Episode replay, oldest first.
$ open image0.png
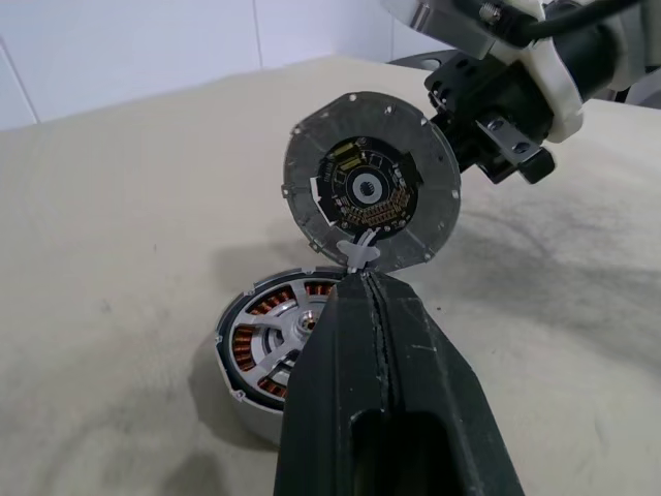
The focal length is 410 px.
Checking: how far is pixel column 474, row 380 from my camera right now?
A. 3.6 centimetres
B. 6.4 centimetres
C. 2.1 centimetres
B
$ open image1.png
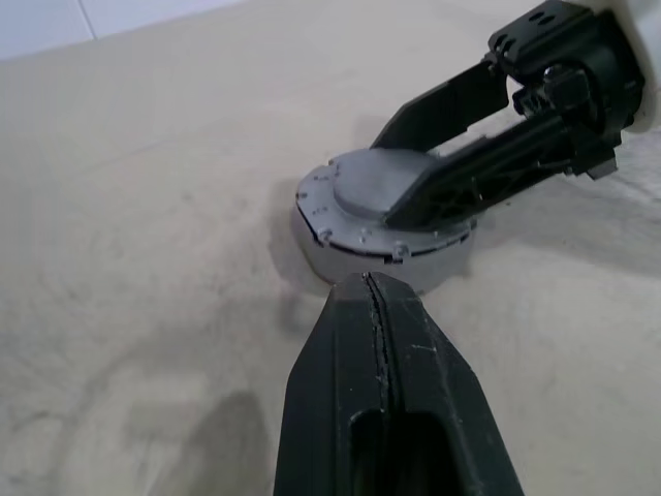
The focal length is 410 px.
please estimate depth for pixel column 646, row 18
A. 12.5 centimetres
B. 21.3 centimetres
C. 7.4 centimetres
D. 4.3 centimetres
A
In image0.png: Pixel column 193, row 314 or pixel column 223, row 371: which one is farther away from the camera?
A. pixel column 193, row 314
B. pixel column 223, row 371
A
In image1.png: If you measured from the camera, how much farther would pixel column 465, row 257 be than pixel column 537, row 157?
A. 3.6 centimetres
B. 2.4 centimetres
A
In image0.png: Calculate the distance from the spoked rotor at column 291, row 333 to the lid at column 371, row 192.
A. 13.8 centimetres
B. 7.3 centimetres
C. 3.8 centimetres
B
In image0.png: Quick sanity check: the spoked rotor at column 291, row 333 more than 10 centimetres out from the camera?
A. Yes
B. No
A
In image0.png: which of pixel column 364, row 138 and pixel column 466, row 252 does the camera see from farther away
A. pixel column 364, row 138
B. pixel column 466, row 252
B
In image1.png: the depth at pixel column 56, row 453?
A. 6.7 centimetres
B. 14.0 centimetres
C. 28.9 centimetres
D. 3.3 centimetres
B
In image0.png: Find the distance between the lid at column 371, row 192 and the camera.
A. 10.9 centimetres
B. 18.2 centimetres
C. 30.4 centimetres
B
